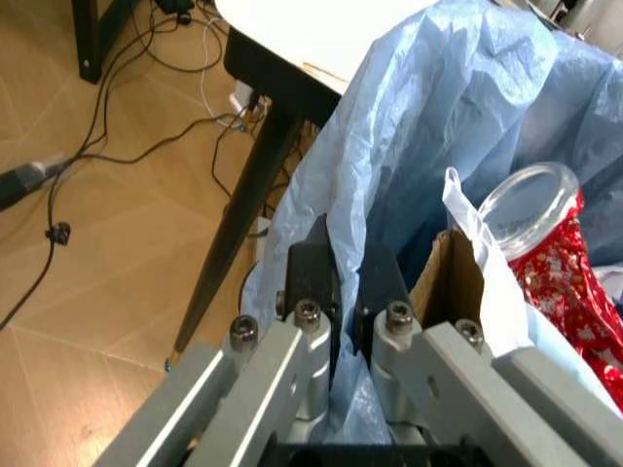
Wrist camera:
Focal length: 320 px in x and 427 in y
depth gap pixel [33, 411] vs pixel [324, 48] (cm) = 39.4
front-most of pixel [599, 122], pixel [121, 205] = pixel [599, 122]
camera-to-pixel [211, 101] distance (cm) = 127.4
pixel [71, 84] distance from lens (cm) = 103.6
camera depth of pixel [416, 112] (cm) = 13.8
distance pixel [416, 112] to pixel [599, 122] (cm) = 9.5
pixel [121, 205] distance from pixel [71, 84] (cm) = 39.4
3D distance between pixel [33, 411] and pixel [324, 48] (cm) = 83.2
